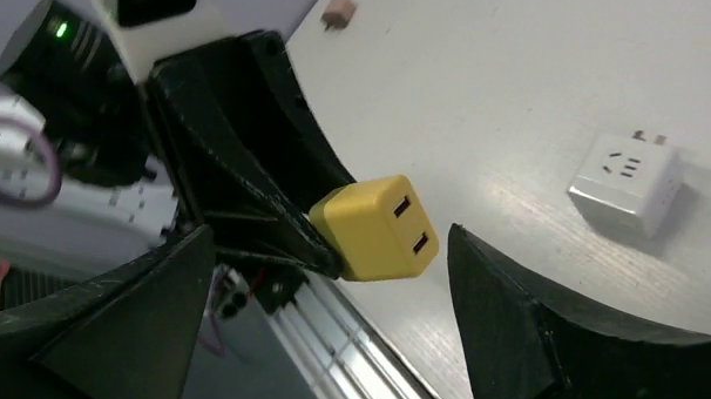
Question: Relative to the hand, does the white socket cube fall on the left or right?
a. right b. left
Answer: a.

Question: Is the plug left or right of the robot hand?
a. left b. right
Answer: b.

Question: if the hand moves 0.06 meters straight ahead, does it still fall short of the white socket cube
a. Yes b. No
Answer: a.

Question: Measured only along the gripper's pointing direction, how far away from the fingertips is the plug?
a. 0.03 meters b. 0.09 meters c. 0.05 meters d. 0.02 meters
Answer: d.

